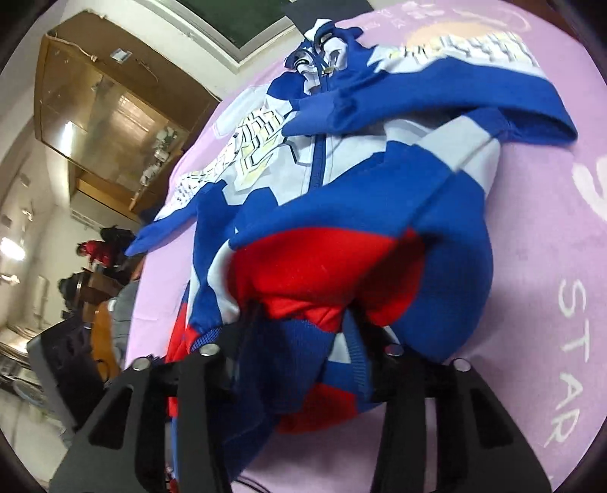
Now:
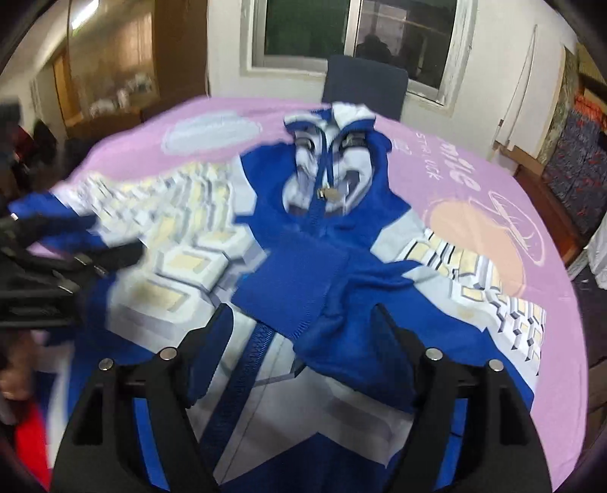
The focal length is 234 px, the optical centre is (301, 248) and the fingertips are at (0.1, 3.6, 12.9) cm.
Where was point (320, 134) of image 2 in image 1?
[305, 52]
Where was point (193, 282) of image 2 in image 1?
[274, 147]
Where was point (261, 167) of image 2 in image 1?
[282, 89]
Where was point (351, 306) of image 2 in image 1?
[356, 98]
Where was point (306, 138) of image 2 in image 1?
[299, 60]
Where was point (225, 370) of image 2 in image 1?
[309, 165]
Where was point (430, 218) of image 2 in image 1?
[407, 43]
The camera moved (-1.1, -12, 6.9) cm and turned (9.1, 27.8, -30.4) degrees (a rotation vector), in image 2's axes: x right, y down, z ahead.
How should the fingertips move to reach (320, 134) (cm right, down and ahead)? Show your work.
In image 1: (305, 52)
Lens distortion: too large to triangulate
Depth by eye ~ 26.3 cm
Right of the camera ~ 2.3 cm
Down from the camera ~ -14.1 cm
Offset = (right, down, depth) - fingertips = (2.3, -14.1, 26.3) - (0.1, 3.6, 12.9) = (2.2, -17.7, 13.4) cm
If I closed now, would that point be between the fingertips? no
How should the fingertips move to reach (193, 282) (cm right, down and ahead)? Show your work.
In image 1: (274, 147)
Lens distortion: too large to triangulate
Depth by eye ~ 14.3 cm
Right of the camera ~ -7.2 cm
Down from the camera ~ 2.2 cm
Offset = (right, down, depth) - fingertips = (-7.2, 2.2, 14.3) - (0.1, 3.6, 12.9) = (-7.3, -1.4, 1.4) cm
If I closed now, would that point be between the fingertips? no
